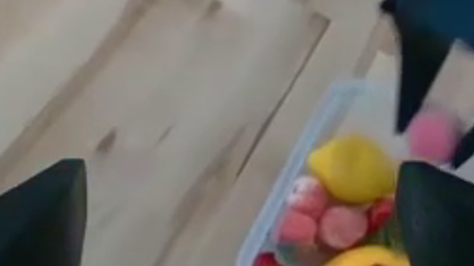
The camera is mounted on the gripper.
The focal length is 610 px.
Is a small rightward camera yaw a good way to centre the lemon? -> yes
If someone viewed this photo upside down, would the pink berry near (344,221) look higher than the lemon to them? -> yes
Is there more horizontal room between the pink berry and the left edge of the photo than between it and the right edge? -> yes
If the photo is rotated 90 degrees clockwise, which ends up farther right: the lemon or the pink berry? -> the lemon
